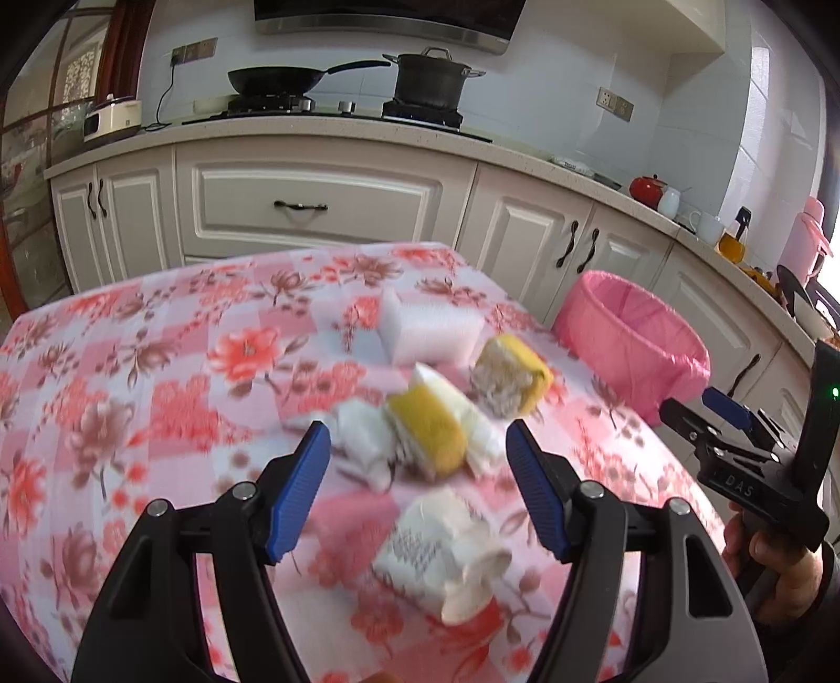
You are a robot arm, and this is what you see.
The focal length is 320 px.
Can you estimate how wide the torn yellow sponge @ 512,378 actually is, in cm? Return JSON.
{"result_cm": 6.8}
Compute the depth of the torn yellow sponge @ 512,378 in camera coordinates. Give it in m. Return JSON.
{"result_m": 0.261}
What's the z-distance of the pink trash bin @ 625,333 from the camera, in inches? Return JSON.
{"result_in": 12.6}
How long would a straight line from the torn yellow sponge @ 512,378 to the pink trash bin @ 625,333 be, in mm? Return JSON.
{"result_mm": 176}
